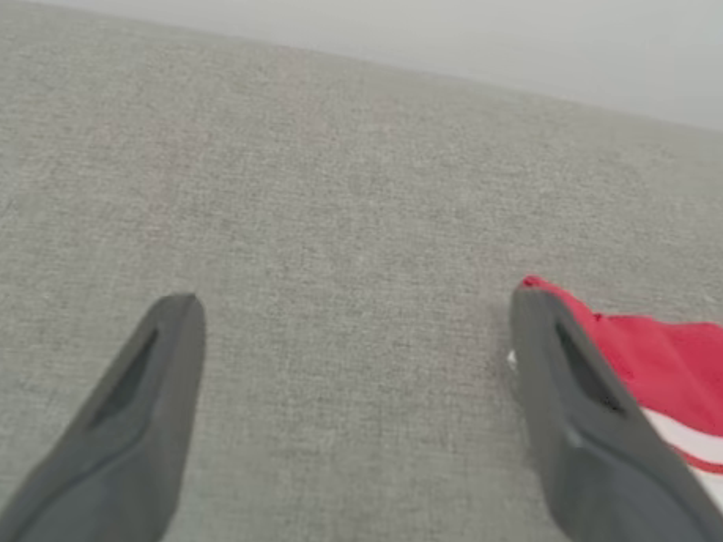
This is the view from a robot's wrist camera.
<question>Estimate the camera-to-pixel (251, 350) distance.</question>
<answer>around 9.1 inches</answer>
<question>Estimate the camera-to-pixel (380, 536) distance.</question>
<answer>around 7.7 inches</answer>
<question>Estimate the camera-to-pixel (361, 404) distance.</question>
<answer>around 8.8 inches</answer>
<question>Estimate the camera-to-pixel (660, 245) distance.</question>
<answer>around 12.1 inches</answer>
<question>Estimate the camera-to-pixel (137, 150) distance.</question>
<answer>around 11.8 inches</answer>
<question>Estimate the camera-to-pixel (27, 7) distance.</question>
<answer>around 15.4 inches</answer>
